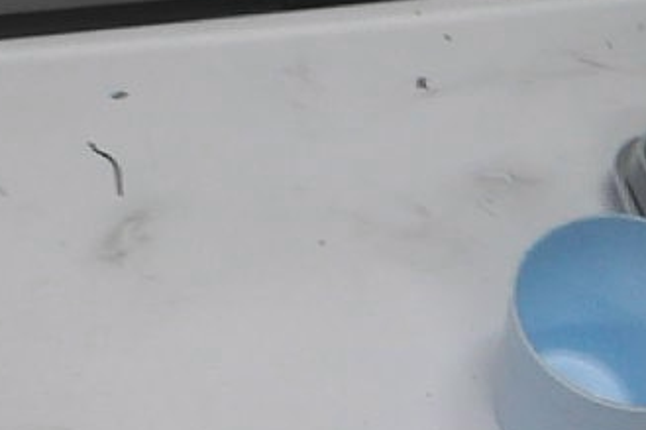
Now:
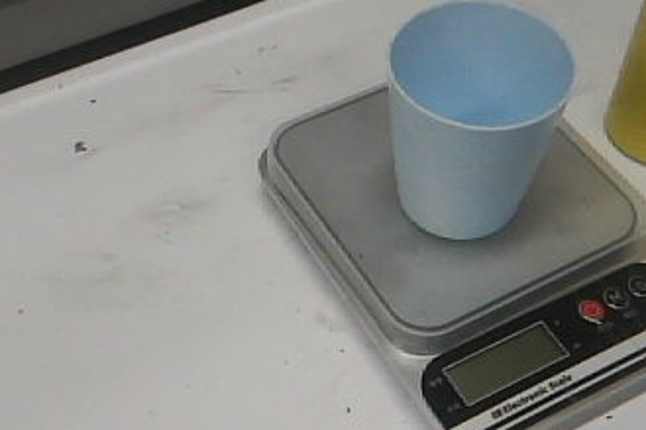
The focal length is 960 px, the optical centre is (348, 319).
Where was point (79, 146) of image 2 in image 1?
[422, 82]
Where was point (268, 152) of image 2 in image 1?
[636, 144]
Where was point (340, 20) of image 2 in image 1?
out of view
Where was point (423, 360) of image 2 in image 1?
out of view
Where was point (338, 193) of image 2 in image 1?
out of view
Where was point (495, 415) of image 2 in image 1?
out of view
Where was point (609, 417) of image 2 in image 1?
out of view
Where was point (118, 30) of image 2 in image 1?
out of view
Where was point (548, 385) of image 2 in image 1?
out of view
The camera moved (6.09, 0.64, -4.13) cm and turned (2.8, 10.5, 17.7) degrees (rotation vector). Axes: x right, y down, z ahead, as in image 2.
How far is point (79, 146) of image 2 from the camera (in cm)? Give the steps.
Same point in image 1: (422, 82)
Lens distortion: small
Corrected for the turn = (422, 82) rotated by (-2.8, -10.5, -17.7) degrees = (180, 144)
Shift in x = 180 - 79 = 101 px
Pixels from centre = 180 - 348 = -168 px
Depth = (focal length * move right - pixels from centre * move ahead) / shift = (960 * 6.09 - (-168) * (-4.13)) / 101 = (5846.4 - 693.84) / 101 = 5152.56 / 101 = 51.0 cm
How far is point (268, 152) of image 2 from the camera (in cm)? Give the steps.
Same point in image 1: (636, 144)
Lens distortion: small
Corrected for the turn = (636, 144) rotated by (-2.8, -10.5, -17.7) degrees = (397, 147)
Shift in x = 397 - 268 = 129 px
Pixels from centre = 397 - 348 = 49 px
Depth = (focal length * move right - pixels from centre * move ahead) / shift = (960 * 6.09 - 49 * (-4.13)) / 129 = (5846.4 - (-202.37)) / 129 = 6048.77 / 129 = 46.9 cm
